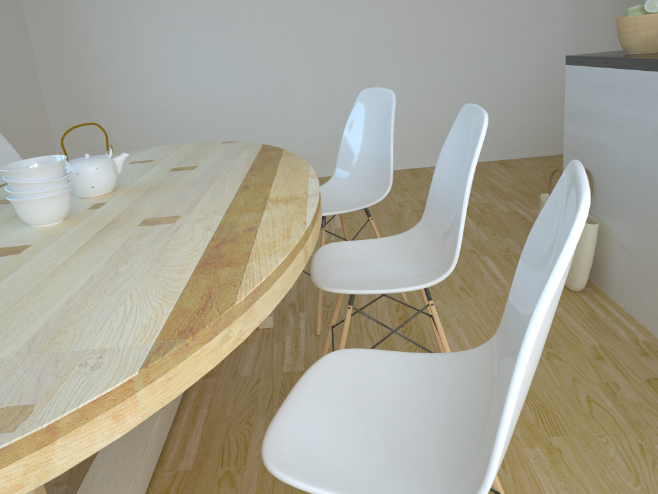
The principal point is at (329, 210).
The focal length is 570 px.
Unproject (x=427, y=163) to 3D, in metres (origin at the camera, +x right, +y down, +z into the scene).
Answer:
(0.85, -0.41, 4.93)

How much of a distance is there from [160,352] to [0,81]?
163 inches

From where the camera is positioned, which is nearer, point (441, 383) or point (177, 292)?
point (177, 292)

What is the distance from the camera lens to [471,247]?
3008mm

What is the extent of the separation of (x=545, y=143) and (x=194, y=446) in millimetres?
4142

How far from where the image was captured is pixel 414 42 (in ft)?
15.2

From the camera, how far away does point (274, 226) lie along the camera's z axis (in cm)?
123

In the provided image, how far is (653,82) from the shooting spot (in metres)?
1.88

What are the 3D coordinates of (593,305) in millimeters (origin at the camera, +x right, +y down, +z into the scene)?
(1056, 378, 2271)

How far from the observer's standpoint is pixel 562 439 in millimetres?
1561

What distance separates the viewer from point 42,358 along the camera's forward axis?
29.9 inches

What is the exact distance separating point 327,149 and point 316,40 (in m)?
0.90

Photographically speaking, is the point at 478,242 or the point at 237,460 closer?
the point at 237,460

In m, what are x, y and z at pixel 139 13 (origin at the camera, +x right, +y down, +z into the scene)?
(-1.51, -1.57, 4.54)

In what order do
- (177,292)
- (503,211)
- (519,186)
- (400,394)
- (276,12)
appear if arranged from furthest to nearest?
(276,12)
(519,186)
(503,211)
(400,394)
(177,292)

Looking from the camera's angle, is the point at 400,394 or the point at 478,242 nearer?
the point at 400,394

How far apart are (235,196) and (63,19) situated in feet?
12.6

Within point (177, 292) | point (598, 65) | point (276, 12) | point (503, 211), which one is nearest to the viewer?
point (177, 292)

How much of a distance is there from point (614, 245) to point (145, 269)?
190 centimetres

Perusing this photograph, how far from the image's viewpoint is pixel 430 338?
7.03ft

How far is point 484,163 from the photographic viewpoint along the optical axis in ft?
16.0

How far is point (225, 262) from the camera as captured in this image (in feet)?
3.44

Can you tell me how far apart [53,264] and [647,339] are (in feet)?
6.26
